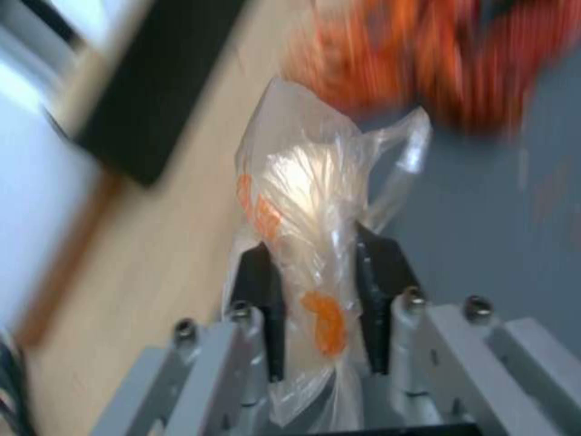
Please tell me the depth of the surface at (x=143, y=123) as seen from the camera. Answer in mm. 237
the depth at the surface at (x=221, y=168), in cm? 23.9
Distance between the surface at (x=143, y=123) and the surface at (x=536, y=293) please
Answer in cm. 26.3
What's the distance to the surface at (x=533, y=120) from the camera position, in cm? 13.4
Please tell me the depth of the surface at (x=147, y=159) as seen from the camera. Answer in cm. 25.6
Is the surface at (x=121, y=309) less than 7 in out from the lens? No
